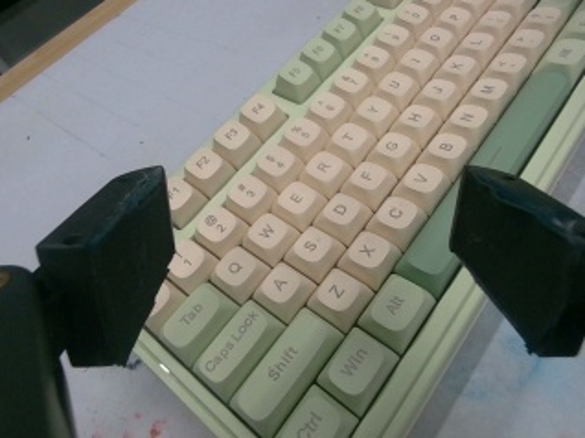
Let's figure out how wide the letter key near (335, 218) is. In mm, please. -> about 16 mm
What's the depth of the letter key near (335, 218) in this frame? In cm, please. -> about 15.5 cm
